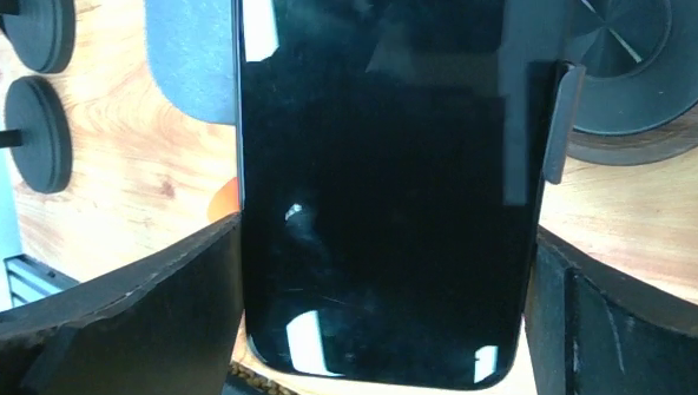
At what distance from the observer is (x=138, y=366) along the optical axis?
9.5cm

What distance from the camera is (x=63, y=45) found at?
430mm

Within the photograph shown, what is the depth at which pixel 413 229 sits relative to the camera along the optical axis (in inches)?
4.42

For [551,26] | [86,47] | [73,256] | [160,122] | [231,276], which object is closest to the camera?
[551,26]

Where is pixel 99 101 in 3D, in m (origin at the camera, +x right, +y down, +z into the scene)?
(-0.201, -0.078, 0.426)

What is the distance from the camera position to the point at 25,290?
653 millimetres

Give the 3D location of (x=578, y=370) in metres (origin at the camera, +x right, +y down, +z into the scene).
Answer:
(0.042, 0.031, 0.090)

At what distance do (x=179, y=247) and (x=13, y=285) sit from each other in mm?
678

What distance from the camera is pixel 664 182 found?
159 mm

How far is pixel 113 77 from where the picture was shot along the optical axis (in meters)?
0.402

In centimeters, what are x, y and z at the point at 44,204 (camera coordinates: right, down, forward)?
(-31.4, 0.6, 55.9)

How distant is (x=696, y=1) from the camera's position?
0.135m

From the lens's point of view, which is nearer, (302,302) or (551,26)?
(551,26)

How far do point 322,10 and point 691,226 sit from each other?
0.458 feet

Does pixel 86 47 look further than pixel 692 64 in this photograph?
Yes

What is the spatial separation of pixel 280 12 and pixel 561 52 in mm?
57

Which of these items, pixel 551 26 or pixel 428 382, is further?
pixel 428 382

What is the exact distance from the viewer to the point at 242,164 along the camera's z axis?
4.62 inches

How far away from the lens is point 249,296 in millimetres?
129

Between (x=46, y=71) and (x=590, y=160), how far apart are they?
1.510 feet

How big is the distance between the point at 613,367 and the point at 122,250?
445 mm

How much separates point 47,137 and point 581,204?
463 mm

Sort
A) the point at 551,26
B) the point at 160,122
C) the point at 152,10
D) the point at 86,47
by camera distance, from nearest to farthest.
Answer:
the point at 551,26 < the point at 152,10 < the point at 160,122 < the point at 86,47
